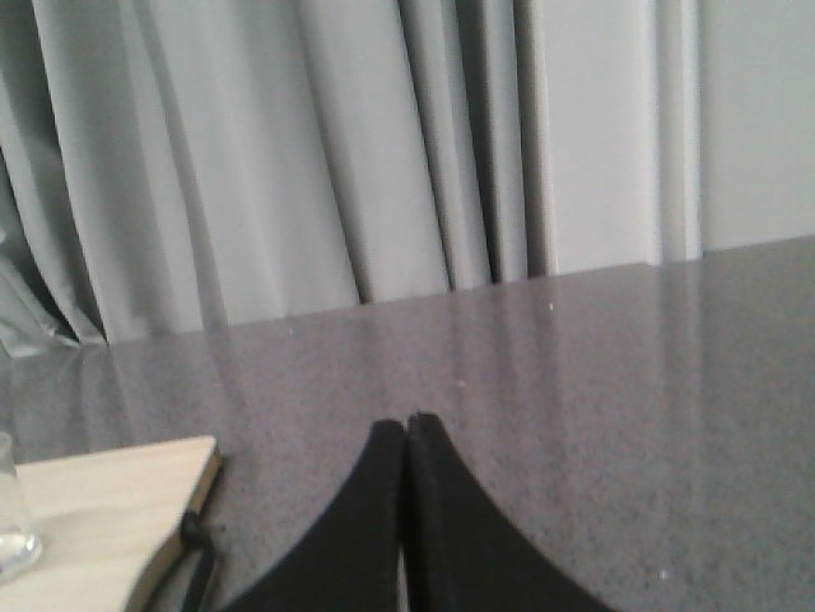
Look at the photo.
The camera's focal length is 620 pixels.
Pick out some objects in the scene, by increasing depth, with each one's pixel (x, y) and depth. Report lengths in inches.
1. black cable: [192, 532]; 12.7 in
2. light wooden board: [107, 523]; 13.2 in
3. gray curtain: [166, 166]; 27.8 in

